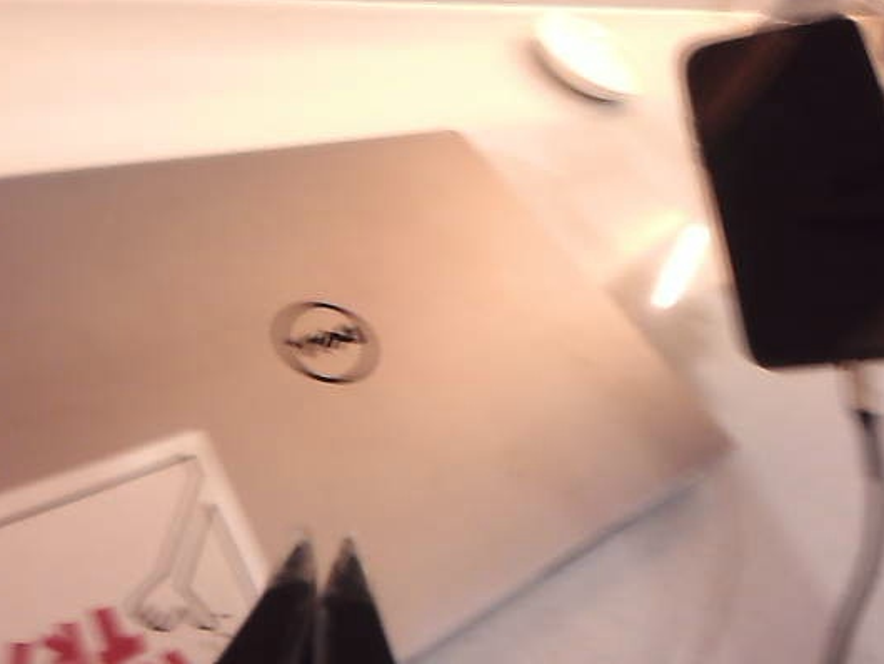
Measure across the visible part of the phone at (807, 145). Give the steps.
Real span ~ 14.5 cm
Edge pixels: (779, 28), (859, 359)
Span in the image = sqrt((859 - 779)**2 + (359 - 28)**2) = 341 px
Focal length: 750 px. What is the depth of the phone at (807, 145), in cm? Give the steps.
Depth = focal length * real span / span in the image = 750 * 14.5 / 341 = 31.9 cm
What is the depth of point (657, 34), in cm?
73.4
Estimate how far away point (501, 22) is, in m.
0.62
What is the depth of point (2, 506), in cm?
22.0
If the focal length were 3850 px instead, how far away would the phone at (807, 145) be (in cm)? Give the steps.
Depth = focal length * real span / span in the image = 3850 * 14.5 / 341 = 163.7 cm
